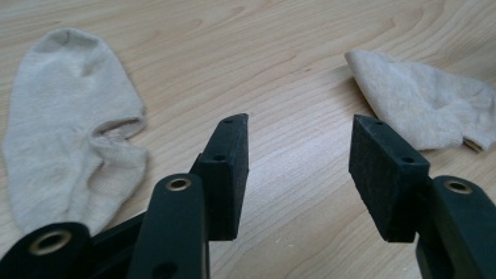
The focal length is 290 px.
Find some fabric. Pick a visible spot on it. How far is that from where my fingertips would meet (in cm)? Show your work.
Where the fingertips would meet: at (296, 140), depth ≈ 11.4 cm
Fabric: at (75, 165), depth ≈ 17.2 cm
Ahead = object depth − fingertip depth = 17.2 − 11.4 = 5.8 cm
Right of the fingertips ≈ -12.9 cm
Down from the fingertips ≈ 1.9 cm
Distance = √(ahead² + right² + down²) = √(5.8² + (-12.9)² + 1.9²) = 14.3 cm
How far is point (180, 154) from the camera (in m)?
0.188
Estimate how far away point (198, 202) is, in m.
0.063
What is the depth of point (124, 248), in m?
0.064
